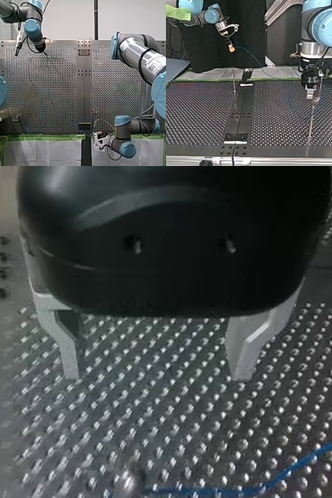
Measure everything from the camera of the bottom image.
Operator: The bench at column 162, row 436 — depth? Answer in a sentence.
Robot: The camera is 36.7 cm from the bench at column 162, row 436.
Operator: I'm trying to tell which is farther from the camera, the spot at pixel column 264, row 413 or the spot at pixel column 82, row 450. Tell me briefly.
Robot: Looks like the spot at pixel column 264, row 413.
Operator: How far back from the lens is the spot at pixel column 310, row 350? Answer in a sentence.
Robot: I'd estimate 48.3 cm.
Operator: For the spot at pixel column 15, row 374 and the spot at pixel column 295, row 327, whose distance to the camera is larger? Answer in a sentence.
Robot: The spot at pixel column 295, row 327 sits farther back.
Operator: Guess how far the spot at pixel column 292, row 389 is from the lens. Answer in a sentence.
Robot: That's 43.8 cm.
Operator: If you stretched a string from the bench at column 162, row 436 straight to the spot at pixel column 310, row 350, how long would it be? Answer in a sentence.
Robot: I'd say 21.2 cm.
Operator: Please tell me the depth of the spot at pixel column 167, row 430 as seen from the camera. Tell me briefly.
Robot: Around 37.3 cm.
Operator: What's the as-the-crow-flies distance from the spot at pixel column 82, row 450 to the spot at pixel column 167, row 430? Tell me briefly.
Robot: Around 7.8 cm, point to point.
